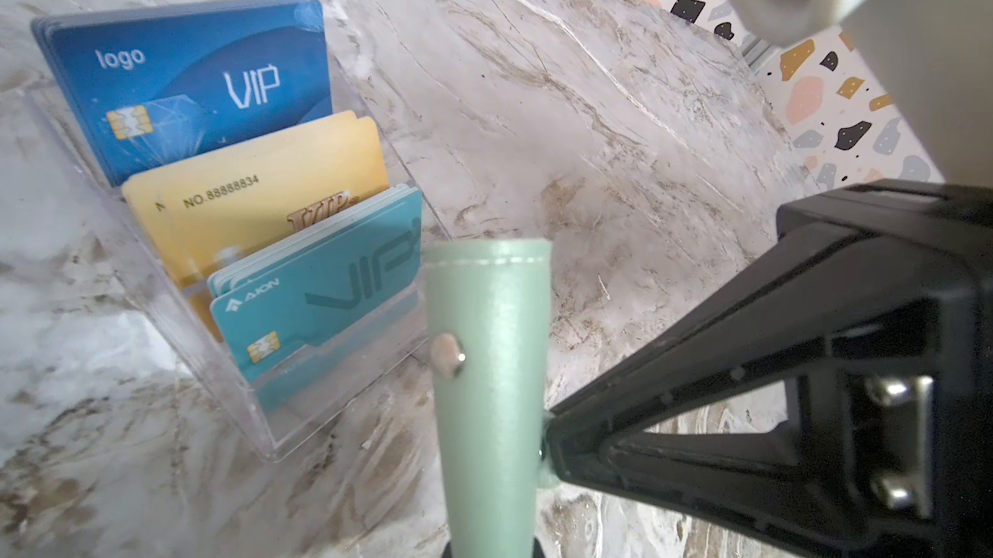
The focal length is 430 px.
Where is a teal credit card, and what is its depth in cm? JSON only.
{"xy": [298, 300], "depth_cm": 15.6}
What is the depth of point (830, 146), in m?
0.643
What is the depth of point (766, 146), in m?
0.563
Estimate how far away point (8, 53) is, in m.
0.181
